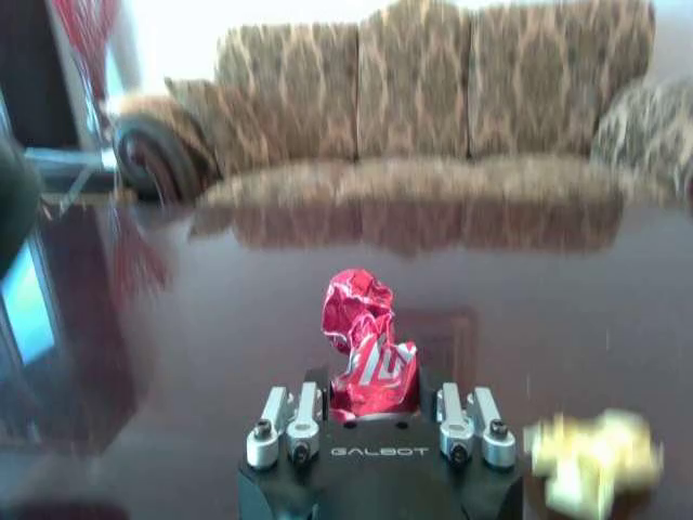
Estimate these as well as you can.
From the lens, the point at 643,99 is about 1.35 m away.
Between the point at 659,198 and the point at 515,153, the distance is 0.63 m.
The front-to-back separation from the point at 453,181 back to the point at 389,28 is 0.49 m.
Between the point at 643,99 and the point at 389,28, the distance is 1.07 m.
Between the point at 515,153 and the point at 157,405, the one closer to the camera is the point at 157,405.
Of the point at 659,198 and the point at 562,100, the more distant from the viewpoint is the point at 562,100.
